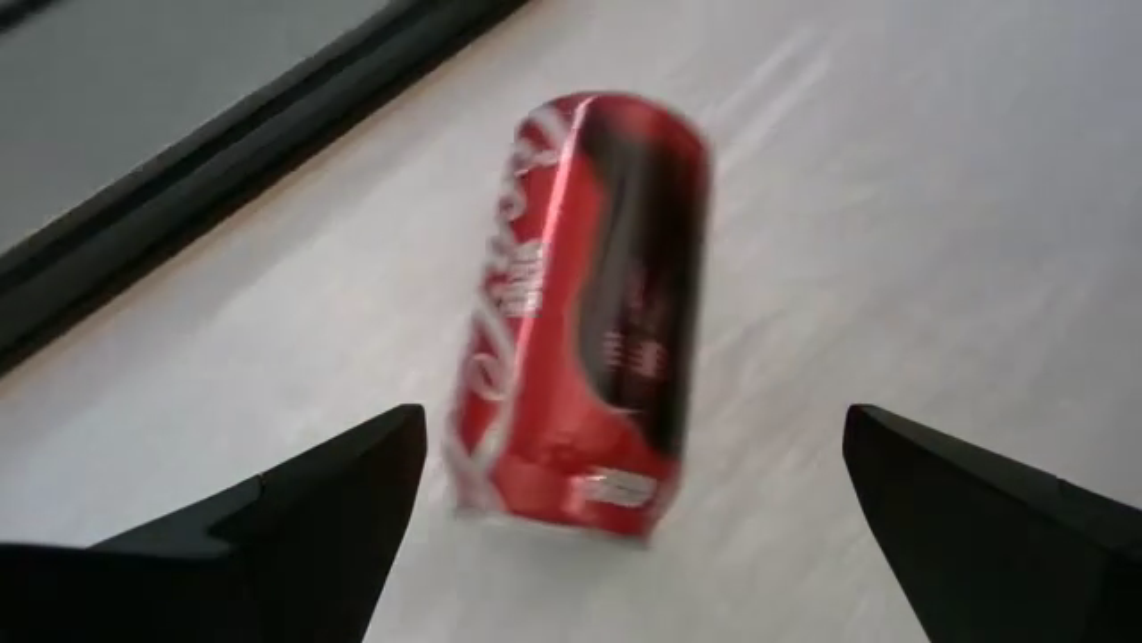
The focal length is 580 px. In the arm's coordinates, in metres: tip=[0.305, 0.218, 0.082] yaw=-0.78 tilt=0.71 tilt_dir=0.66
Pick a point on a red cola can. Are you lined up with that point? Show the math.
Red cola can: pixel (564, 443)
Going straight down, the gripper lands at: (610, 447)
Gap right in the image ≈ -0.011 m
Gap up in the image ≈ 0.001 m
Image right, in the arm's axes = (cos(yaw), sin(yaw)) = (cos(-0.78), sin(-0.78)) = (0.711, -0.703)
Image up, in the arm's axes = (-sin(yaw), cos(yaw)) = (0.703, 0.711)
Move = gap right × image right + gap up × image up = -0.011 × (0.711, -0.703) + 0.001 × (0.703, 0.711) = (-0.007, 0.008) m
New position = tip + move = (0.305, 0.218) + (-0.007, 0.008) = (0.298, 0.226) m
Distance to move = √((-0.007)² + 0.008²) = 0.011 m
Lined up (within 0.02 m)? 0.011 < 0.02, so yes
